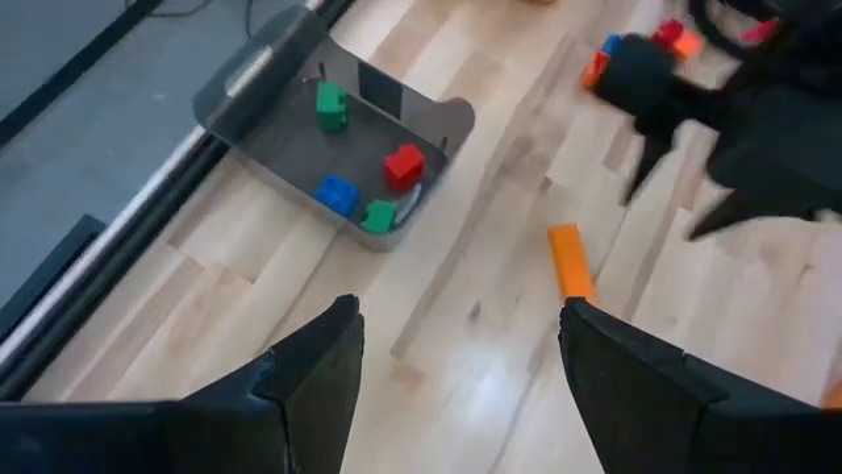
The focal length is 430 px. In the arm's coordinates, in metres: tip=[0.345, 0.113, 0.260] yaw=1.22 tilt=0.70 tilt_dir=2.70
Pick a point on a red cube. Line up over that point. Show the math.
Red cube: at (404, 163)
Where the gripper would land: (414, 371)
Gap right in the image ≈ -0.012 m
Gap up in the image ≈ 0.173 m
Image right, in the arm's axes = (cos(yaw), sin(yaw)) = (cos(1.22), sin(1.22)) = (0.344, 0.939)
Image up, in the arm's axes = (-sin(yaw), cos(yaw)) = (-0.939, 0.344)
Move = gap right · image right + gap up · image up = -0.012 · (0.344, 0.939) + 0.173 · (-0.939, 0.344) = (-0.167, 0.048) m
Goal = tip + move = (0.345, 0.113) + (-0.167, 0.048) = (0.178, 0.161) m
Distance to move = √((-0.167)² + 0.048²) = 0.174 m
Lined up already (within 0.02 m)? 0.174 ≥ 0.02, so no
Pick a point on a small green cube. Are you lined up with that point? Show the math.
Small green cube: at (332, 107)
Where the gripper would land: (414, 371)
Gap right in the image ≈ -0.080 m
Gap up in the image ≈ 0.226 m
Image right, in the arm's axes = (cos(yaw), sin(yaw)) = (cos(1.22), sin(1.22)) = (0.344, 0.939)
Image up, in the arm's axes = (-sin(yaw), cos(yaw)) = (-0.939, 0.344)
Move = gap right · image right + gap up · image up = -0.080 · (0.344, 0.939) + 0.226 · (-0.939, 0.344) = (-0.240, 0.003) m
Goal = tip + move = (0.345, 0.113) + (-0.240, 0.003) = (0.105, 0.116) m
Distance to move = √((-0.240)² + 0.003²) = 0.240 m
Lined up (within 0.02 m)? 0.240 ≥ 0.02, so no
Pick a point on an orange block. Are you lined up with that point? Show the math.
Orange block: at (566, 241)
Where the gripper would land: (414, 371)
Gap right in the image ≈ 0.137 m
Gap up in the image ≈ 0.113 m
Image right, in the arm's axes = (cos(yaw), sin(yaw)) = (cos(1.22), sin(1.22)) = (0.344, 0.939)
Image up, in the arm's axes = (-sin(yaw), cos(yaw)) = (-0.939, 0.344)
Move = gap right · image right + gap up · image up = 0.137 · (0.344, 0.939) + 0.113 · (-0.939, 0.344) = (-0.059, 0.168) m
Goal = tip + move = (0.345, 0.113) + (-0.059, 0.168) = (0.286, 0.281) m
Distance to move = √((-0.059)² + 0.168²) = 0.178 m
Lined up (within 0.02 m)? 0.178 ≥ 0.02, so no
